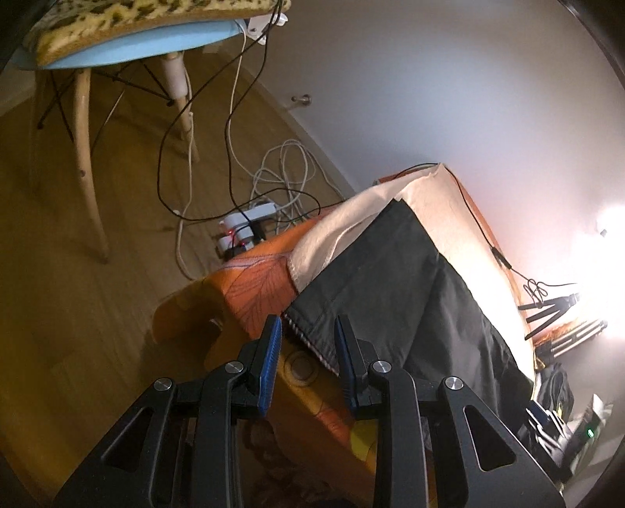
Where along the depth axis is the spot at pixel (374, 398), counting from the camera (cm)? 6.7 cm.
Measure how far the spot at pixel (442, 439) and the spot at pixel (429, 154) are from each other. Answer in cm. 67.0 cm.
Give the depth of the spot at pixel (442, 439) relative to the camera. Answer in cm. 4.8 cm.
In this picture, how far from the camera is the spot at pixel (168, 287) (cm)? 42.0 cm.
How far is the spot at pixel (275, 299) from where the picture was taken (cm)? 14.9 cm.
Length of the straight line joining the spot at pixel (431, 75) and the spot at pixel (168, 287) (cm)? 80.3 cm.
In this picture, how far from the camera is the spot at pixel (429, 154) (cm)? 55.0 cm.
